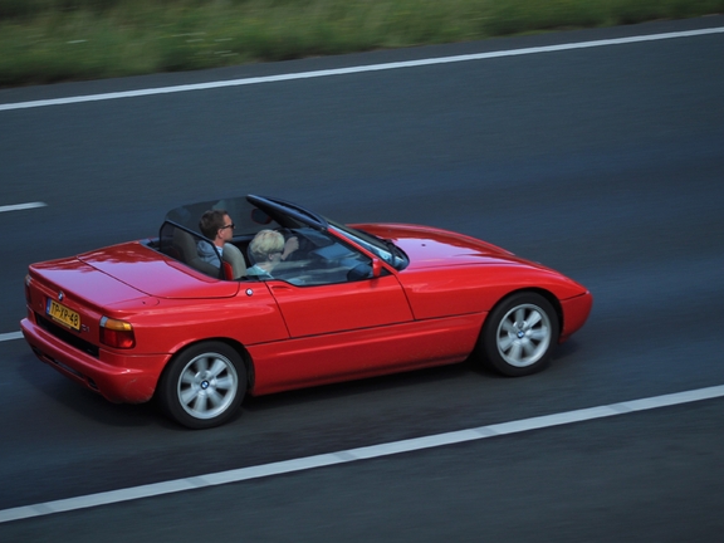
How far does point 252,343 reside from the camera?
14.8 m

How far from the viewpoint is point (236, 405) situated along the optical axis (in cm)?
1488

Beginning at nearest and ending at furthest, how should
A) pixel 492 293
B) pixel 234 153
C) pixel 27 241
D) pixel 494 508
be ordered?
pixel 494 508 → pixel 492 293 → pixel 27 241 → pixel 234 153

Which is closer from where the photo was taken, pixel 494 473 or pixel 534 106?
pixel 494 473

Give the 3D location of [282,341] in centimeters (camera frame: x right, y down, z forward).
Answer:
(-51, 44, 1499)

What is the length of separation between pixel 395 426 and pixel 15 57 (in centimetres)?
1815

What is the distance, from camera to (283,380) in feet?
49.7

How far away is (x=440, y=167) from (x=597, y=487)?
1352 cm

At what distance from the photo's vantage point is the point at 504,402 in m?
15.7

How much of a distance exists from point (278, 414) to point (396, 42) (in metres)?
19.2

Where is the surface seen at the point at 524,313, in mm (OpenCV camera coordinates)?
(1139, 295, 16521)

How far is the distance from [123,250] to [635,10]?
71.1 ft

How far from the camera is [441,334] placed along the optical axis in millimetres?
15964

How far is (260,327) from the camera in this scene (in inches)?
583

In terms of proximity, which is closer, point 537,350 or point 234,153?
point 537,350

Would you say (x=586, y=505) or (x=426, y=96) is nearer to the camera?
(x=586, y=505)

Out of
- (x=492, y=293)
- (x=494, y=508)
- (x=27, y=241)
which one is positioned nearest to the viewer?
(x=494, y=508)

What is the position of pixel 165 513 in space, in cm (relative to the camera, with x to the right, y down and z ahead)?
(-105, 129, 1258)

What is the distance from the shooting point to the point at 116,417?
15.3 metres

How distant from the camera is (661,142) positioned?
28017 mm

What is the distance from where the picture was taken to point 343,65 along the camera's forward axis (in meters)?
32.0

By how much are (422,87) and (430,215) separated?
6.96 metres

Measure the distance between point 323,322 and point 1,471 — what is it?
2.53 meters
